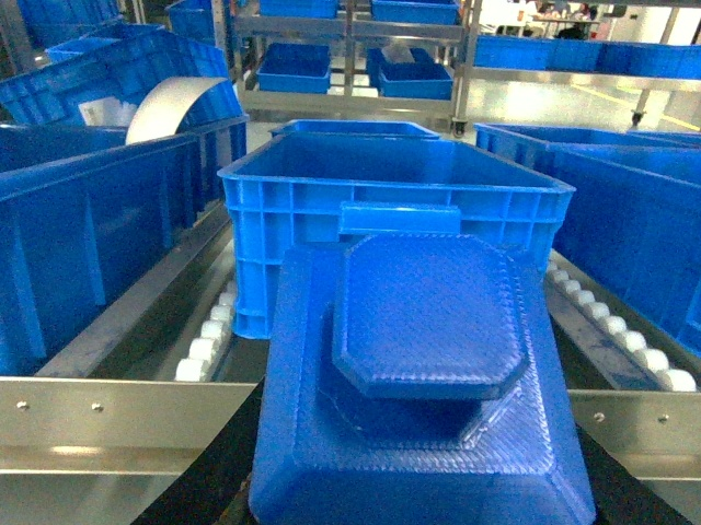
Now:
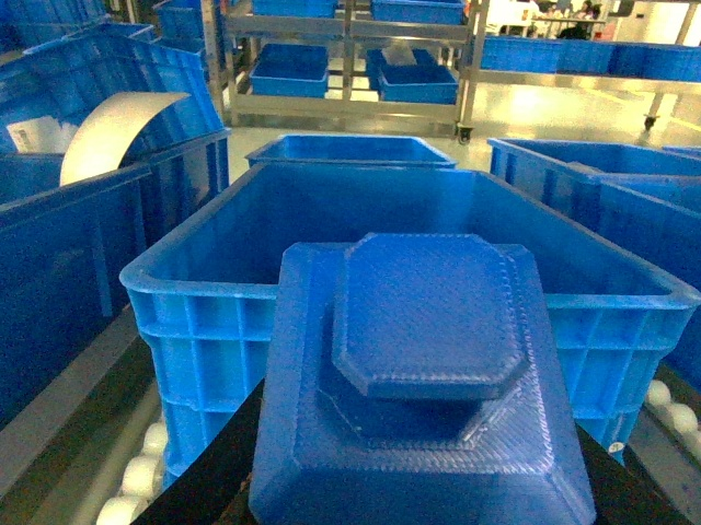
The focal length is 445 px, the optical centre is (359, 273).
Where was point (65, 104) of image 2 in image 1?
[126, 87]
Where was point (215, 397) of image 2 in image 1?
[271, 257]
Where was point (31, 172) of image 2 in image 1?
[101, 140]
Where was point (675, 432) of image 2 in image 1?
[593, 320]
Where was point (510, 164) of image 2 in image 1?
[491, 143]
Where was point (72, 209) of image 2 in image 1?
[149, 159]
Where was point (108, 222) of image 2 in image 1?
[168, 175]
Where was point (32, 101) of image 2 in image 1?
[99, 85]
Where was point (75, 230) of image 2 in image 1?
[150, 175]
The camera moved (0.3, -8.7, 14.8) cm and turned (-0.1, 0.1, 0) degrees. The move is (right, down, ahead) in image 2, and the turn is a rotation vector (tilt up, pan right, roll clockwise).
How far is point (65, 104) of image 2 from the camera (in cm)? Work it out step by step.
Match in image 1: (126, 87)
Lens distortion: small
Without the rotation = (126, 87) rotated by (0.1, -0.1, 0) degrees = (125, 86)
Shift in x = 125 - 65 = 60 px
Pixels from centre = 125 - 359 = -234 px
Depth = (focal length * move right - pixels from centre * move ahead) / shift = (445 * 0.3 - (-234) * 14.8) / 60 = (133.5 - (-3463.2)) / 60 = 3596.7 / 60 = 59.9 cm
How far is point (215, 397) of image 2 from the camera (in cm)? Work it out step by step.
Match in image 1: (271, 257)
Lens distortion: small
Without the rotation = (271, 257) rotated by (0.1, -0.1, 0) degrees = (270, 256)
Shift in y = 256 - 397 = -141 px
Pixels from centre = 256 - 273 = -17 px
Depth = (focal length * move down - pixels from centre * move ahead) / shift = (445 * (-8.7) - (-17) * 14.8) / (-141) = (-3871.5 - (-251.6)) / (-141) = -3619.9 / (-141) = 25.7 cm
